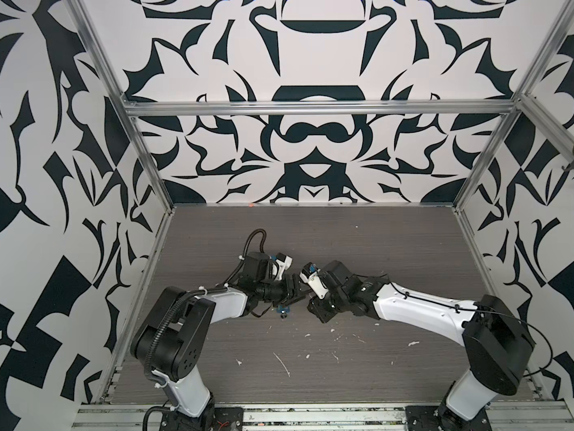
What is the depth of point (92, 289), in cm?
84.3
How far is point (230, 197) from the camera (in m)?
1.249
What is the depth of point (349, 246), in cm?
110.3
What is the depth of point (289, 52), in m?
0.847
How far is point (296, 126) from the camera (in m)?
1.029
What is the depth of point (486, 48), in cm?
84.2
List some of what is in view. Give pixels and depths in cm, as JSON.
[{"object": "aluminium frame horizontal bar", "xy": [497, 106], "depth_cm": 96.5}]
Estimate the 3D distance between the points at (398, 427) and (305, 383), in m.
0.252
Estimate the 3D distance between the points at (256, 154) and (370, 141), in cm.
40.7
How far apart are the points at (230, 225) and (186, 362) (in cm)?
78.3
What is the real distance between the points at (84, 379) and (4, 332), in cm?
29.1
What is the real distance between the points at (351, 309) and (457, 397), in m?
0.271
